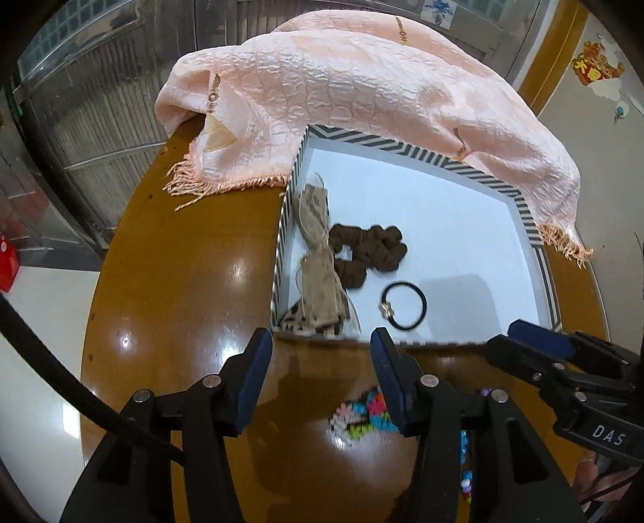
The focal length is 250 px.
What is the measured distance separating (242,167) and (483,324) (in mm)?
310

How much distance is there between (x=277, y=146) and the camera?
277 mm

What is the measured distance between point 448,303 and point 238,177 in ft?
0.826

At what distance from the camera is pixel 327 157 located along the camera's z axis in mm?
272

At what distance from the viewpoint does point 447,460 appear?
0.042 meters

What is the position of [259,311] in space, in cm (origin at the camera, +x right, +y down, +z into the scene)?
(-5.0, 3.4, 19.4)

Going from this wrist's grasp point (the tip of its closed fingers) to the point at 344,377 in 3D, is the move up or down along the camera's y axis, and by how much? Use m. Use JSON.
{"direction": "down", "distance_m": 0.048}

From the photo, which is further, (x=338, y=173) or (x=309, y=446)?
(x=338, y=173)

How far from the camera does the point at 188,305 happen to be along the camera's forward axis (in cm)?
18.6

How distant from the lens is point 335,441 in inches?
6.11

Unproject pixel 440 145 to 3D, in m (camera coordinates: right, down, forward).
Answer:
(0.175, -0.184, 0.302)

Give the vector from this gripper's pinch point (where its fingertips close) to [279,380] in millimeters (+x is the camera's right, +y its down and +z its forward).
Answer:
(-32, 48, 41)

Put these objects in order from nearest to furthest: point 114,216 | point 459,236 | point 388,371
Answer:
point 388,371
point 459,236
point 114,216

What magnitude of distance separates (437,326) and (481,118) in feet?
0.994

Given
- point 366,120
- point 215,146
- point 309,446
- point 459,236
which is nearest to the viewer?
point 309,446

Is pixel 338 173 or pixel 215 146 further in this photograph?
pixel 338 173

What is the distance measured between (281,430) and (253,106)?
1.113ft

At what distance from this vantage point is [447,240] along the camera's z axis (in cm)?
24.8

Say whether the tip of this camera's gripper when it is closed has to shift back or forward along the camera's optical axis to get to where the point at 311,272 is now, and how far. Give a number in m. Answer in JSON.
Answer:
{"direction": "forward", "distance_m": 0.043}

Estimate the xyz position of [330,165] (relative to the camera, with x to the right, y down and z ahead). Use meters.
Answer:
(0.010, -0.121, 0.268)

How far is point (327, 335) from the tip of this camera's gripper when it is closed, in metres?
0.024

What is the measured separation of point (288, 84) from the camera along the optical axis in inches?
8.92

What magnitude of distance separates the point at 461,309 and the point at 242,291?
0.205m

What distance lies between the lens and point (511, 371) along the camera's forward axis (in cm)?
10.0

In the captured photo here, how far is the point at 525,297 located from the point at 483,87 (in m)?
0.347

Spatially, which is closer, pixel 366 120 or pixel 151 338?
pixel 151 338

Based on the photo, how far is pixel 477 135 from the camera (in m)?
0.278
